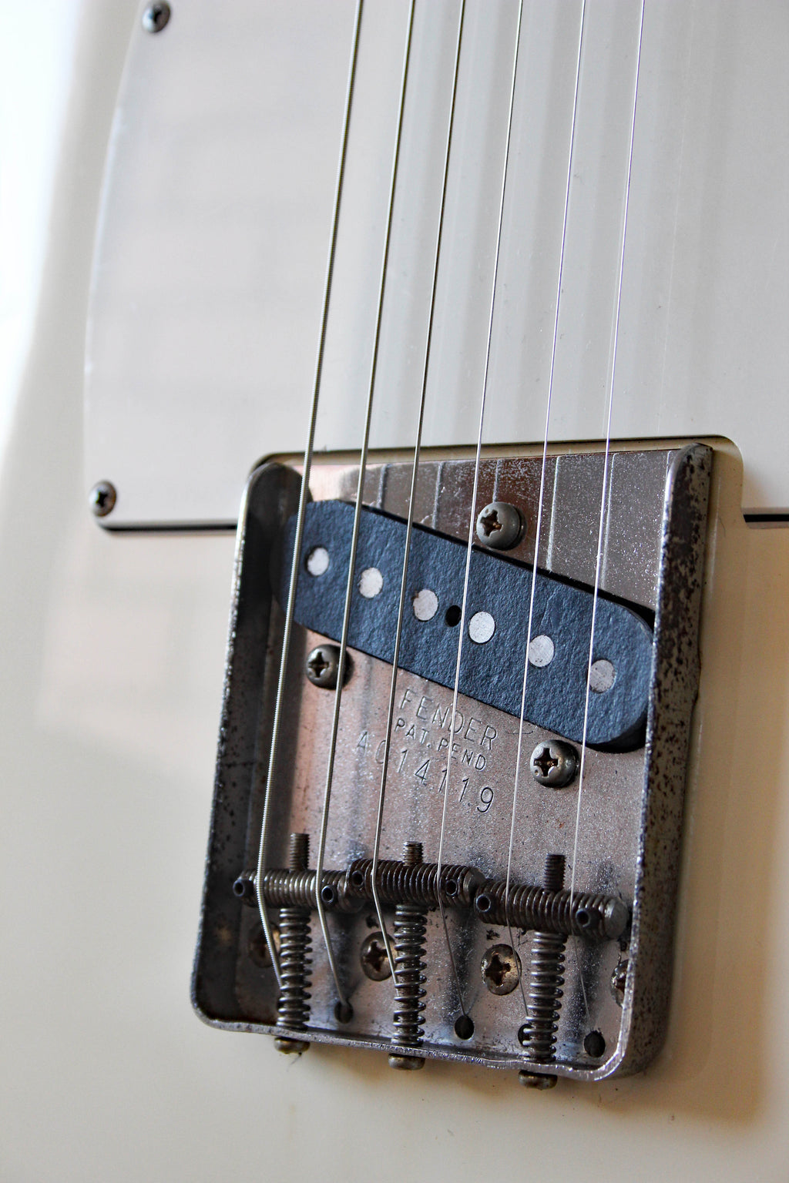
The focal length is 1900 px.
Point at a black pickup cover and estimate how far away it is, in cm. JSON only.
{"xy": [488, 596], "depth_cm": 32.5}
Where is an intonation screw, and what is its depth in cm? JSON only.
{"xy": [544, 989], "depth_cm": 30.1}
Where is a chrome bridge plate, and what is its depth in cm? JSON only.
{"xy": [477, 770], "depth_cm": 32.1}
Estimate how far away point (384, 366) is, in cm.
35.0
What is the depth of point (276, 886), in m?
0.33
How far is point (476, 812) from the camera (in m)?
0.32
